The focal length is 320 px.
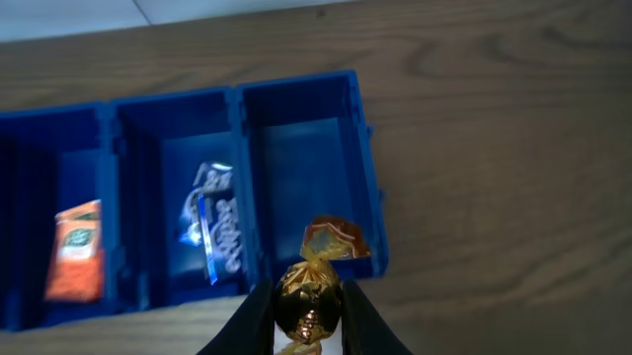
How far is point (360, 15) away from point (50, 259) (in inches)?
15.51

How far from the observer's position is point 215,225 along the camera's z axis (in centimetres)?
26.8

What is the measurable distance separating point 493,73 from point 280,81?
0.25 m

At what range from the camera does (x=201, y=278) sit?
0.973 ft

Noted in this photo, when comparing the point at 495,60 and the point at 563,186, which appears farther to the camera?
the point at 495,60

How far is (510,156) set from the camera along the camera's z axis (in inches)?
13.31

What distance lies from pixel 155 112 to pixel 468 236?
31.1 cm

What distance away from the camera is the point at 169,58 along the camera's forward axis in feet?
1.15

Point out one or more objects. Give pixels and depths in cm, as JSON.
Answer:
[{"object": "blue tray", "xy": [296, 91], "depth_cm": 27.3}, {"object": "gold-wrapped candy", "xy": [312, 286], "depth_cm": 8.8}]

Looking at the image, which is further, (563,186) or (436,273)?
(563,186)

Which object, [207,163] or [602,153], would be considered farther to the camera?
[602,153]

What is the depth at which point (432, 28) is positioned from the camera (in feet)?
1.21

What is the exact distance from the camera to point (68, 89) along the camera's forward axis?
0.34m

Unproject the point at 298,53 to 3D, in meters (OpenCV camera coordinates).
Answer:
(-0.017, -0.140, 0.356)

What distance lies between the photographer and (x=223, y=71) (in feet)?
1.15

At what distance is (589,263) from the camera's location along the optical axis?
0.32m

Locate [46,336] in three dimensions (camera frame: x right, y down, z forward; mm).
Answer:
(-242, 141, 290)

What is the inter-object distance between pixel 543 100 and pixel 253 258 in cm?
35.2
